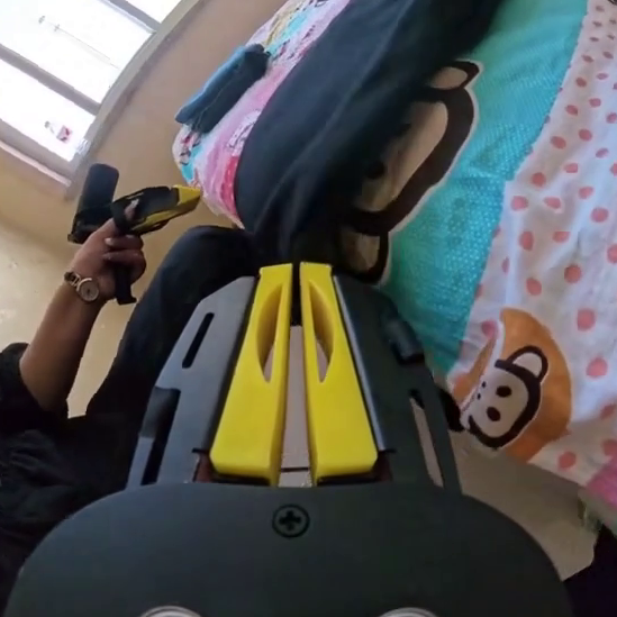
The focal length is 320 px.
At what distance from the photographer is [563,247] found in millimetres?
106

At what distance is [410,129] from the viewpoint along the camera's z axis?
188 millimetres

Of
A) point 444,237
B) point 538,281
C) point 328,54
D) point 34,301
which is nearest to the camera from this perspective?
point 538,281

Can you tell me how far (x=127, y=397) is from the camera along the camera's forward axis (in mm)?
340

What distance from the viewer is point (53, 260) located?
3.598 feet

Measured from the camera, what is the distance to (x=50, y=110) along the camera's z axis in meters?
0.950

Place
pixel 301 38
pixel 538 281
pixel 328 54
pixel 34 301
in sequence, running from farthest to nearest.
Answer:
pixel 34 301 > pixel 301 38 > pixel 328 54 > pixel 538 281

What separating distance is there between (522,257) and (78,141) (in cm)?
159.1

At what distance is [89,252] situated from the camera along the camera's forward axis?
0.321 meters

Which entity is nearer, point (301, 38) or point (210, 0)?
point (301, 38)

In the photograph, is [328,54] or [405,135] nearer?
[405,135]

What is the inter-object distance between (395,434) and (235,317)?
0.181ft

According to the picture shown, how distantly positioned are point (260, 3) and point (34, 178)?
4.201 feet

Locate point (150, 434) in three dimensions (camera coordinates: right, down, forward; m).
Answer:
(-0.036, 0.030, 0.065)

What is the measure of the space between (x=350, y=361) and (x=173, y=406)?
0.152ft

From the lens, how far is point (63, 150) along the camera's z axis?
1.017 meters

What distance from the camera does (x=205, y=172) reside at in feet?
1.661

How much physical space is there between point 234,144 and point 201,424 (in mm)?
453

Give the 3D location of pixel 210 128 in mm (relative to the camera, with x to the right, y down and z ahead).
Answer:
(-206, -382, 587)

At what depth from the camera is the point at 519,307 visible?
109mm

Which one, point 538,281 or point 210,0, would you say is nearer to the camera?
point 538,281

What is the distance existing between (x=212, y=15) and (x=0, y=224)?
1324 mm

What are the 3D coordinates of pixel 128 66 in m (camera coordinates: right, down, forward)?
(-0.770, -1.036, 0.973)
